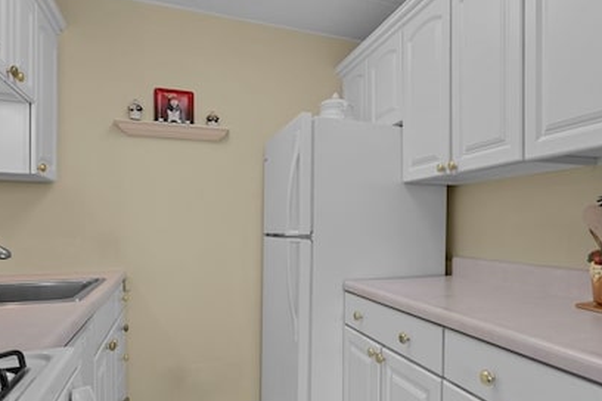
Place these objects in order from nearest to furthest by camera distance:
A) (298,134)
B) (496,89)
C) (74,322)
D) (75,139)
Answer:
(74,322)
(496,89)
(298,134)
(75,139)

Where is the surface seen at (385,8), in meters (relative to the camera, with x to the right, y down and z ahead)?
(0.50, -1.10, 2.64)

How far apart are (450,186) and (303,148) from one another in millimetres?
838

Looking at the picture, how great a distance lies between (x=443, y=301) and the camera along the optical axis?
4.59 ft

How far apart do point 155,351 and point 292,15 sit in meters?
2.12

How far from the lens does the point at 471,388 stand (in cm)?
108

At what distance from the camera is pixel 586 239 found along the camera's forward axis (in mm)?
1489

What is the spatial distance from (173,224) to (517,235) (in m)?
1.85

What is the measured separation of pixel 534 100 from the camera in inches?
53.5

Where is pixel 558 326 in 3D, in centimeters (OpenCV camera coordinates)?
(64, 31, 101)

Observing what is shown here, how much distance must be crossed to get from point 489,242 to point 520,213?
0.23m

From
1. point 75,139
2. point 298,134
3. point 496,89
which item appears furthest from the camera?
point 75,139

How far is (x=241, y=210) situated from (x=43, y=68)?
117 centimetres

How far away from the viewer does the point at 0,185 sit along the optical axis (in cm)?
242

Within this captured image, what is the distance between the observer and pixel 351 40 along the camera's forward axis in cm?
306

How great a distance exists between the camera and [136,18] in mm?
2683

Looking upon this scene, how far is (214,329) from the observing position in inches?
105

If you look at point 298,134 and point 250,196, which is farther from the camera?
point 250,196

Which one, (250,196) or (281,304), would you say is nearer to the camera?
(281,304)

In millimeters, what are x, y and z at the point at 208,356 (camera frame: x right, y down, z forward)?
(-541, 931, 2637)

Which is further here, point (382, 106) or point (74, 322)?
point (382, 106)

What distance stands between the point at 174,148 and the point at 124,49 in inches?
22.9

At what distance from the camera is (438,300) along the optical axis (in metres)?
1.43
